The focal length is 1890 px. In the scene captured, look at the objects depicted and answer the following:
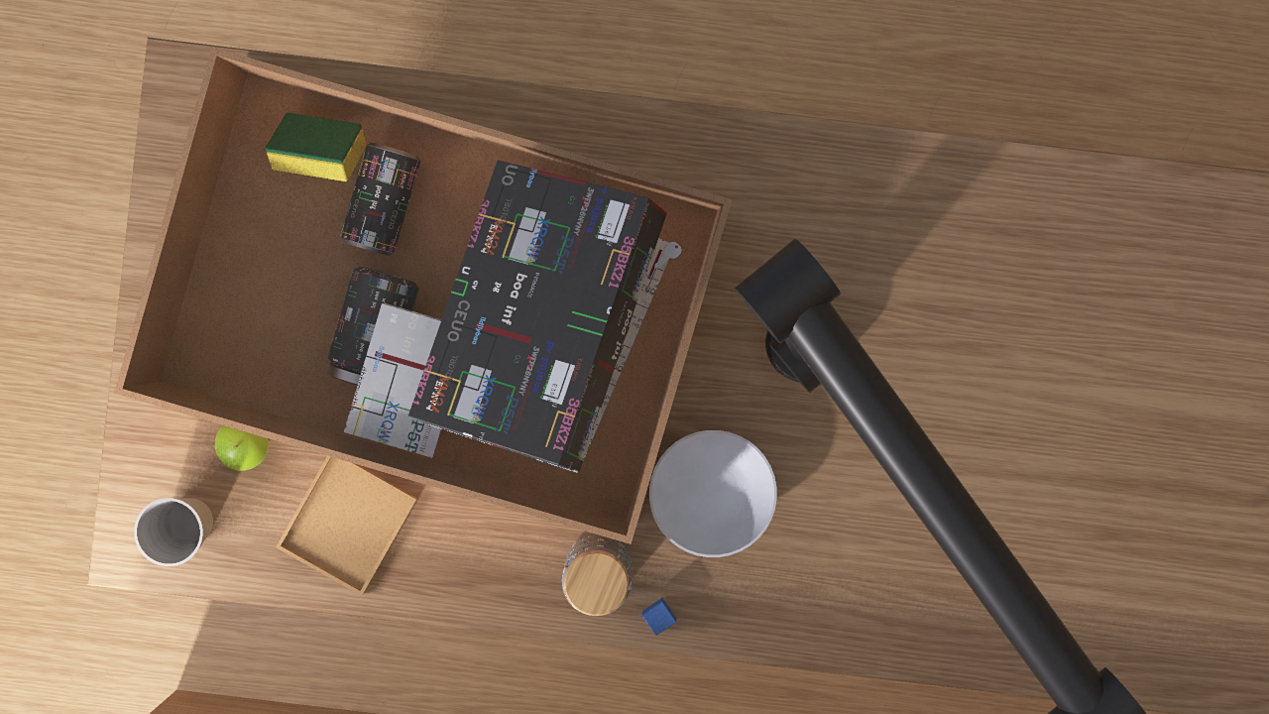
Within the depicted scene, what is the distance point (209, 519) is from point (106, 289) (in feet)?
2.468

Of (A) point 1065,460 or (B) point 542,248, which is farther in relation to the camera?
(A) point 1065,460

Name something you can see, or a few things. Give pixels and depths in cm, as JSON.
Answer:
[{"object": "jar", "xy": [597, 575], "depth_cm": 213.8}, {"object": "can", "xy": [380, 198], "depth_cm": 219.6}]

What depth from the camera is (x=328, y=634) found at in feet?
9.484

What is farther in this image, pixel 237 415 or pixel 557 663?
pixel 557 663

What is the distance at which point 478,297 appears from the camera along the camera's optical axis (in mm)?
2070

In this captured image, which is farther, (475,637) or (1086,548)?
(475,637)

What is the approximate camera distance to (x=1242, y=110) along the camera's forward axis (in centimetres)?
286.0

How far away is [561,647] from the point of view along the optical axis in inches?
113.82

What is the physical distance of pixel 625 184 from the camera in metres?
2.261

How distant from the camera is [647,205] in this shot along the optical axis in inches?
79.72

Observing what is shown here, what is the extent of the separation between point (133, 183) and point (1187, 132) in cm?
156.3

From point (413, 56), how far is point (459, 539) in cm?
89.9

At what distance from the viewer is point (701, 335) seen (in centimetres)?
227.0

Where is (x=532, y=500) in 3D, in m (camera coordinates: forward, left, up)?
(2.180, 0.117, -0.165)

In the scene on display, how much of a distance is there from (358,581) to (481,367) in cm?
38.4

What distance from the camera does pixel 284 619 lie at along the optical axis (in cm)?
289.0

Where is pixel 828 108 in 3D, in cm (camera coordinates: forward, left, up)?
(286.1, -29.4, 37.6)
